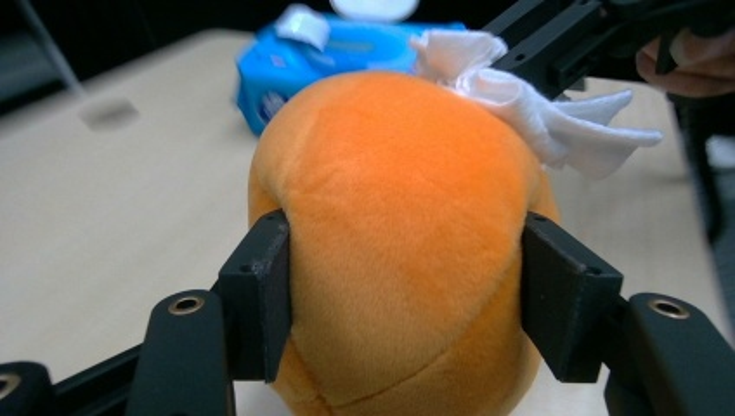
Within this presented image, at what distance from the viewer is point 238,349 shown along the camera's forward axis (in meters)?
0.07

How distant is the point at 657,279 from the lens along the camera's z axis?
0.21m

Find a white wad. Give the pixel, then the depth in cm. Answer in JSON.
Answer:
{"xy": [520, 96], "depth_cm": 11.0}

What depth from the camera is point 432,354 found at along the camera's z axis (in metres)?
0.07

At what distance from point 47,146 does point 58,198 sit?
9.9 centimetres

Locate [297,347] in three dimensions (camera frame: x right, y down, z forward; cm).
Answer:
(-1.5, 3.0, 8.1)

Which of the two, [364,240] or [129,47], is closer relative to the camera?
[364,240]

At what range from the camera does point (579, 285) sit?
67mm

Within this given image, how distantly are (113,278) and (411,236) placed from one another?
0.23m

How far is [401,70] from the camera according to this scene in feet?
0.98

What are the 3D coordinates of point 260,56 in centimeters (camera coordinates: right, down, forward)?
(-8.9, -12.7, 31.2)

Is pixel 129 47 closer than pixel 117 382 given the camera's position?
No

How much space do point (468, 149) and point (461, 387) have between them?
50mm

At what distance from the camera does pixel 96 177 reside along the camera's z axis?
309mm

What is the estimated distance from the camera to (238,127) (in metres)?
0.36

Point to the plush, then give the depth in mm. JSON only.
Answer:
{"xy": [399, 226], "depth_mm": 76}

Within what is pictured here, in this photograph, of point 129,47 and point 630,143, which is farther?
point 129,47

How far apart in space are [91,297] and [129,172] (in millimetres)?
130

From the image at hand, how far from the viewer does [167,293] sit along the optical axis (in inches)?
8.57
